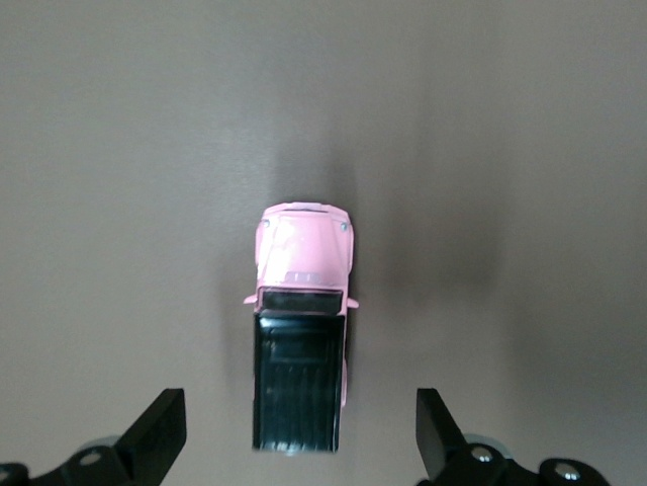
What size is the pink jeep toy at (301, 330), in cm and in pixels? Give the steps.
Physical size ≈ 12.3 cm
Edges: (298, 202), (305, 449)
Size in pixels = sqrt((305 - 298)^2 + (449 - 202)^2) = 247 px
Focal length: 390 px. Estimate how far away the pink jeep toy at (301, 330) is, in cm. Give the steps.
Depth = focal length * physical size / size in pixels = 390 * 12.3 / 247 = 19.4 cm
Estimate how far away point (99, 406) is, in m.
0.24
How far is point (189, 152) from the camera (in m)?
0.22
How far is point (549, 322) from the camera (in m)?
0.23
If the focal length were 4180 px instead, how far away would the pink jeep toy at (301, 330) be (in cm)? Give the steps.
Depth = focal length * physical size / size in pixels = 4180 * 12.3 / 247 = 208.2 cm
